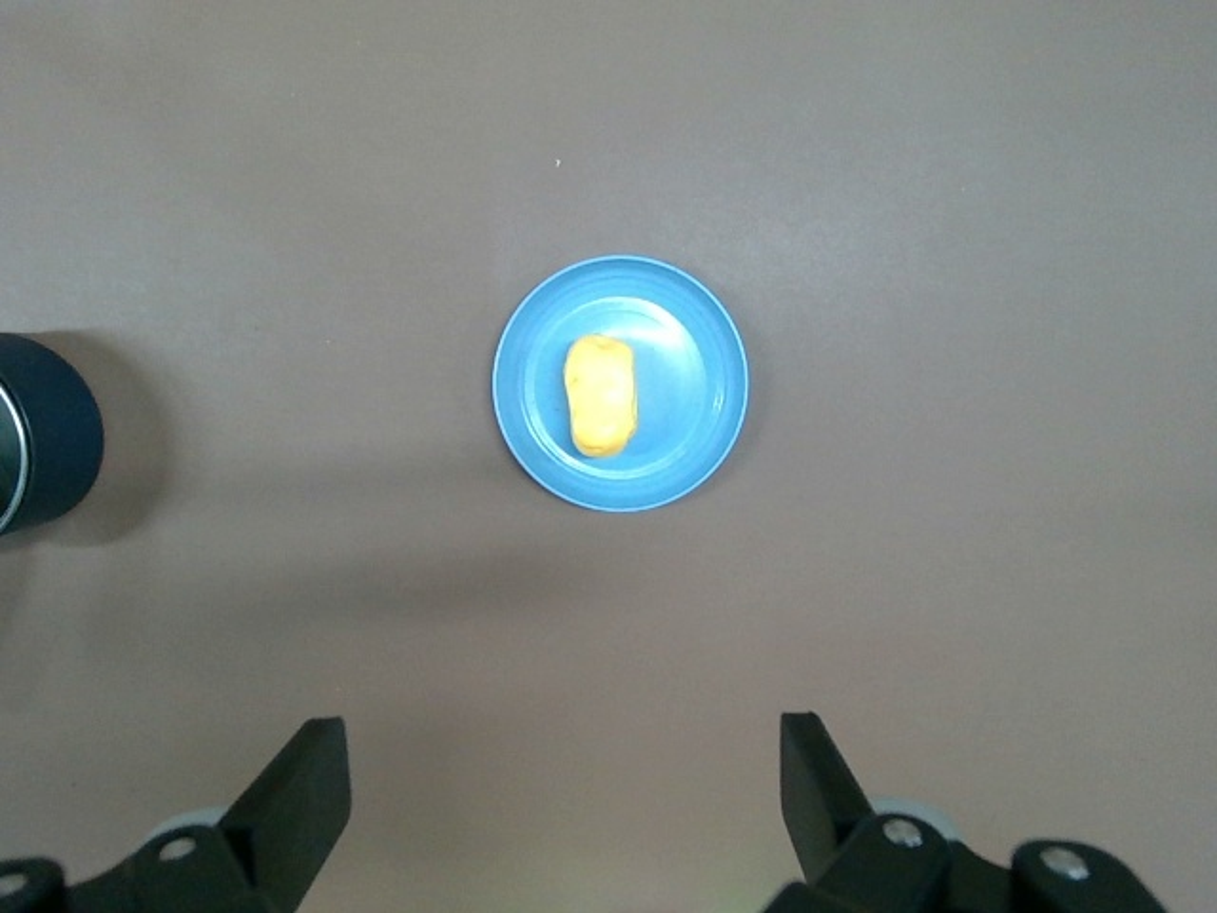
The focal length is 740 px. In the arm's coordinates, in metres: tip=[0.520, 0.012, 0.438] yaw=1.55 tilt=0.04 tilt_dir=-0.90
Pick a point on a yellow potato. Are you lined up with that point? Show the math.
Yellow potato: at (601, 394)
Spot straight below the gripper: (611, 456)
Gap right in the picture ≈ -0.006 m
Gap up in the picture ≈ 0.053 m
Picture right, in the arm's axes = (cos(yaw), sin(yaw)) = (cos(1.55), sin(1.55)) = (0.021, 1.000)
Picture up, in the arm's axes = (-sin(yaw), cos(yaw)) = (-1.000, 0.021)
Move = gap right · picture right + gap up · picture up = -0.006 · (0.021, 1.000) + 0.053 · (-1.000, 0.021) = (-0.053, -0.005) m
Goal = tip + move = (0.520, 0.012) + (-0.053, -0.005) = (0.467, 0.007) m
Distance to move = √((-0.053)² + (-0.005)²) = 0.053 m
Lined up (within 0.02 m)? 0.053 ≥ 0.02, so no
